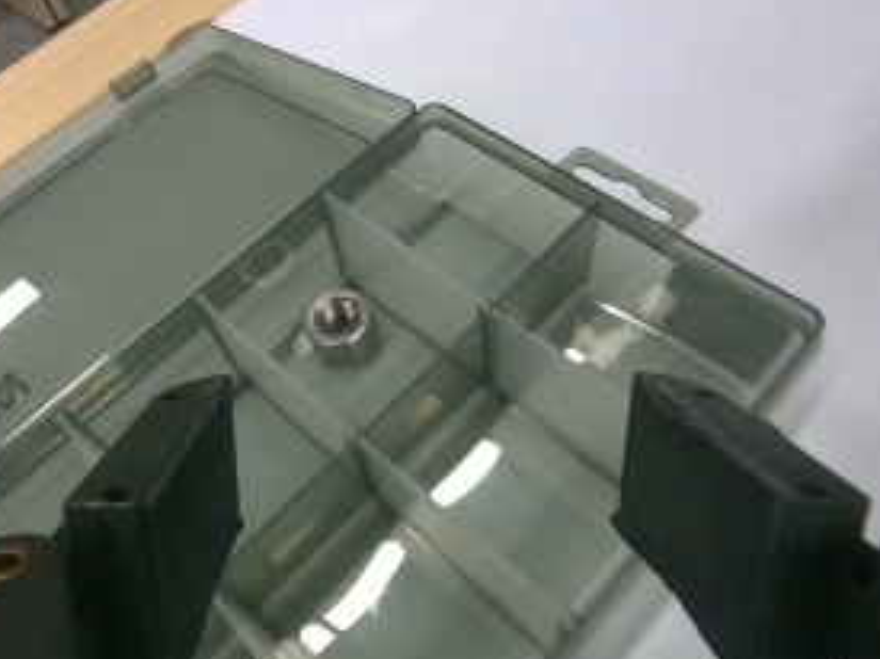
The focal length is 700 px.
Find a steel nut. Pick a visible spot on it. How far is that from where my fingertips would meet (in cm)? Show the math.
Where the fingertips would meet: pixel (436, 420), depth ≈ 11.4 cm
Steel nut: pixel (340, 331), depth ≈ 22.2 cm
Forward = object depth − fingertip depth = 22.2 − 11.4 = 10.8 cm
Right of the fingertips ≈ -2.1 cm
Down from the fingertips ≈ -2.1 cm
Total distance = √(forward² + right² + down²) = √(10.8² + (-2.1)² + (-2.1)²) = 11.2 cm
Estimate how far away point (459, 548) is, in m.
0.17
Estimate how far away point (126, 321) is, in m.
0.24
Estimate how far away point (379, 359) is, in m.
0.22
